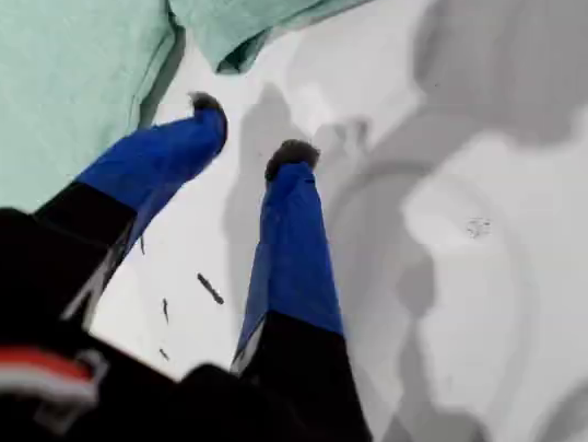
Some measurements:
Q: How far is the surface at (133, 58) away from the surface at (439, 363)?
A: approx. 0.175 m
Q: What's the depth of the surface at (439, 363) in this frame?
A: approx. 0.192 m
Q: In this picture, how far from the camera is the surface at (534, 56)?
A: approx. 0.155 m
Q: How far is the surface at (571, 267) from me, looking through this camera?
A: approx. 0.164 m
Q: Could you tell me how far apart the surface at (78, 101) and the surface at (485, 11) really are?
A: approx. 0.190 m
